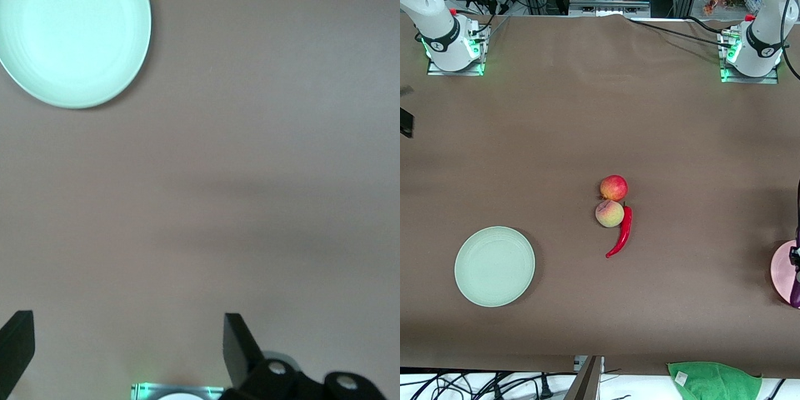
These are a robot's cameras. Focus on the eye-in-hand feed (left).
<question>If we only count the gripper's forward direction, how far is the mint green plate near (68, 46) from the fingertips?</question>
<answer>340 millimetres</answer>
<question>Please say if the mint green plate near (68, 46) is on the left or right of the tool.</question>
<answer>left</answer>
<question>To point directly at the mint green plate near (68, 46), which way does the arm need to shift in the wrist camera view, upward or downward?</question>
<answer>up</answer>
